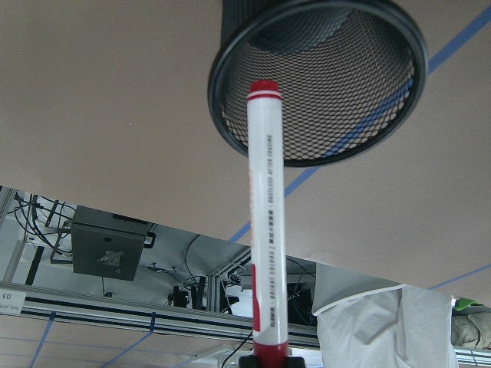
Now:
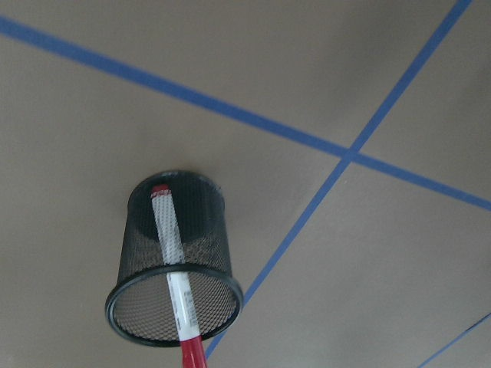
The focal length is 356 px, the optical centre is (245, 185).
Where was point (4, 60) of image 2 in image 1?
out of view
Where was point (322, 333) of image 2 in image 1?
[383, 227]
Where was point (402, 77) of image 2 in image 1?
out of view
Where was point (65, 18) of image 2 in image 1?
out of view
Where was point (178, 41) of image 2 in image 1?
out of view
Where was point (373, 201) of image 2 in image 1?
out of view
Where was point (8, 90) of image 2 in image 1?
out of view
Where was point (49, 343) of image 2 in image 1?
[84, 190]
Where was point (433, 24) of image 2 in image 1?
out of view
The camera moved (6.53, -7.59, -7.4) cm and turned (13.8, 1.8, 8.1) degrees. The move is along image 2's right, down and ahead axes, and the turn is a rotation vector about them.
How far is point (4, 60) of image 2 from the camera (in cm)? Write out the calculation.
In image 1: out of view, so can't triangulate
Depth ≈ 22.5 cm
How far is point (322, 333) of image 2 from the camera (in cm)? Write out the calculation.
In image 1: (383, 227)
Lens distortion: small
With the camera's turn undone = (383, 227) rotated by (-13.8, -1.8, -8.1) degrees = (388, 296)
Disparity in x = 388 - 322 = 66 px
Pixels from centre = 388 - 245 = 143 px
Depth = (focal length × move right - pixels from centre × move ahead) / disparity = (356 × 6.53 - 143 × (-7.4)) / 66 = (2324.68 - (-1058.2)) / 66 = 3382.88 / 66 = 51.3 cm
